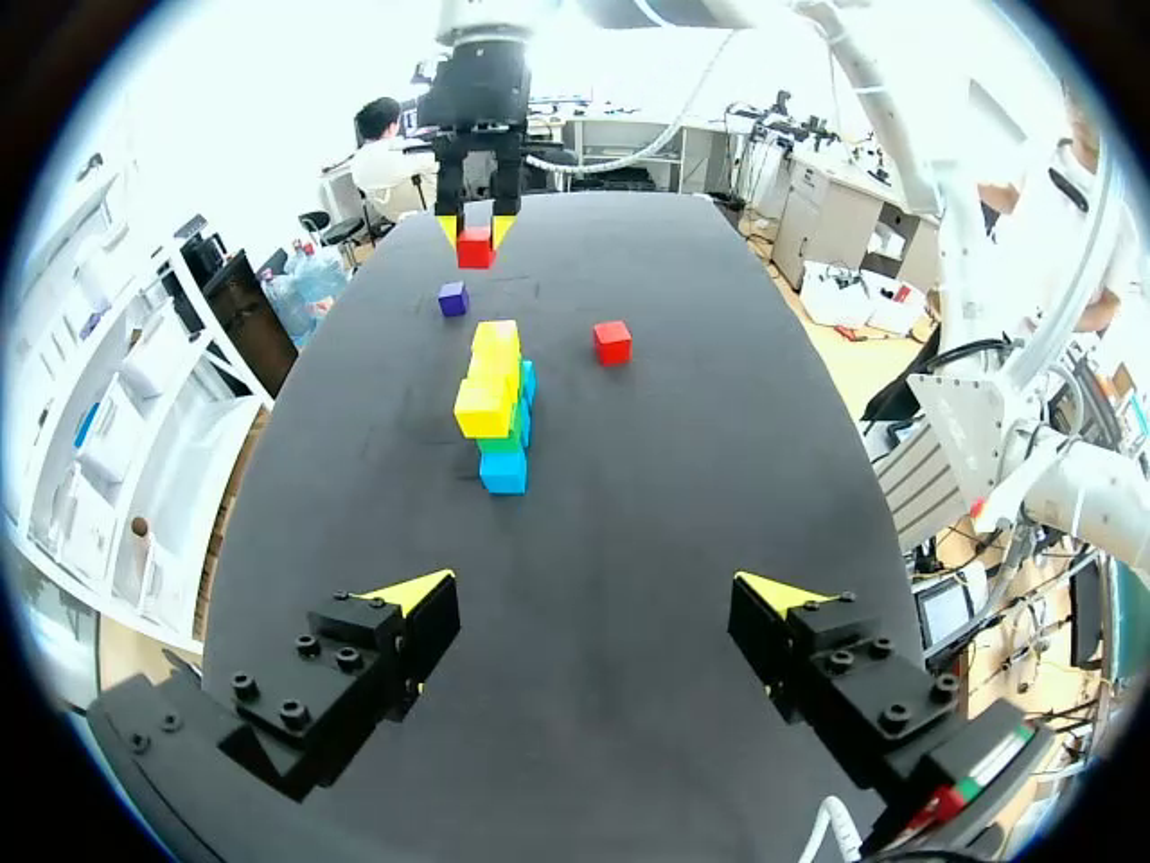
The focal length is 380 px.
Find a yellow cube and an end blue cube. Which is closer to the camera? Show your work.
Yellow cube: pixel (480, 403), depth ~ 23.8 cm
End blue cube: pixel (500, 468), depth ~ 27.6 cm
Depths: 23.8 < 27.6
Answer: yellow cube
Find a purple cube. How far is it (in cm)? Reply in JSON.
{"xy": [453, 295], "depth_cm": 41.0}
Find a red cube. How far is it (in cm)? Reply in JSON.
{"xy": [613, 337], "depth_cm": 36.0}
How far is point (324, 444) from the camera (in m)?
0.324
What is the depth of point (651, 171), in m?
2.336
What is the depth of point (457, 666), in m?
0.219
